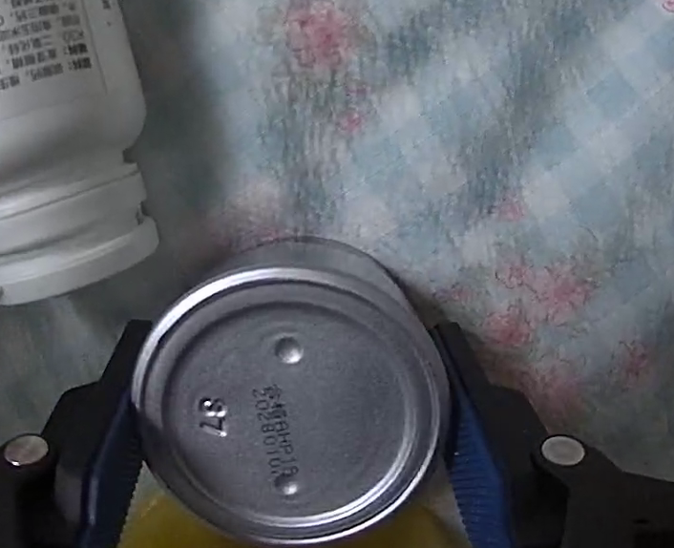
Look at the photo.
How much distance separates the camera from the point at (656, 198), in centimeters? about 11.0 cm
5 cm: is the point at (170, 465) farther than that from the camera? yes
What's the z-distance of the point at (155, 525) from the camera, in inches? about 4.4 in
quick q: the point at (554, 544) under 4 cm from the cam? no
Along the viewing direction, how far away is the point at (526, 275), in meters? about 0.114 m
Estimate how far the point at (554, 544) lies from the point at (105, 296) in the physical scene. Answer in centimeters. about 9.7 cm
